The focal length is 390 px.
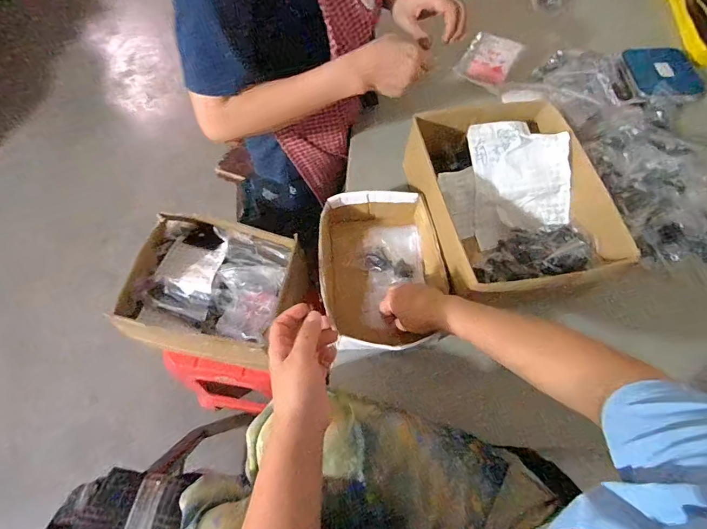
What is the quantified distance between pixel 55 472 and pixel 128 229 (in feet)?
3.773

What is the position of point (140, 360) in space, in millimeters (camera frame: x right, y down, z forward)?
(-859, 388, 1574)

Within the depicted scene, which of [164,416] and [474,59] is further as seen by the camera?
[164,416]

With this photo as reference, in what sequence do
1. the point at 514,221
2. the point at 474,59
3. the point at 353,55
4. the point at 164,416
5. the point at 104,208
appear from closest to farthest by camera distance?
the point at 353,55
the point at 514,221
the point at 474,59
the point at 164,416
the point at 104,208

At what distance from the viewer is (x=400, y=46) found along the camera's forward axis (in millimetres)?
573

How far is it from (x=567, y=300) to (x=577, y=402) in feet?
0.635

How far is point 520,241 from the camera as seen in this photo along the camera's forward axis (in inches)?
25.54

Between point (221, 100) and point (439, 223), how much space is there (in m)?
0.370

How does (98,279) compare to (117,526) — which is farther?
(98,279)

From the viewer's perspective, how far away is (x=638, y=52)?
2.785 ft

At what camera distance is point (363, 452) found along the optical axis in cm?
44.3

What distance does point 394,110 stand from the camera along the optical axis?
75.8 centimetres

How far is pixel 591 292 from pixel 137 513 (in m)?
0.879

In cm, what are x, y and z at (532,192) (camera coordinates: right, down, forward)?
(30.4, -12.1, 66.1)

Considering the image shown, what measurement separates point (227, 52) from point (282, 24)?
0.094 meters

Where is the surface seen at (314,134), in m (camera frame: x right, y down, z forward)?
(-0.075, -0.251, 0.748)

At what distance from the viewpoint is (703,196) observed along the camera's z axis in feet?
2.254

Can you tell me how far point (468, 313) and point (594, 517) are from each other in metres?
0.247

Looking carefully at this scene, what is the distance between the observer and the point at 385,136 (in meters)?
0.758

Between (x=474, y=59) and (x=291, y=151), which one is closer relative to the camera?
(x=291, y=151)

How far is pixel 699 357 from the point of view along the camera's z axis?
0.671m

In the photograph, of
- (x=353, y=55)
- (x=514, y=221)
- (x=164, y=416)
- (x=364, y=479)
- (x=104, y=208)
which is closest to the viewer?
(x=364, y=479)

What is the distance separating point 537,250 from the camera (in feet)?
2.045
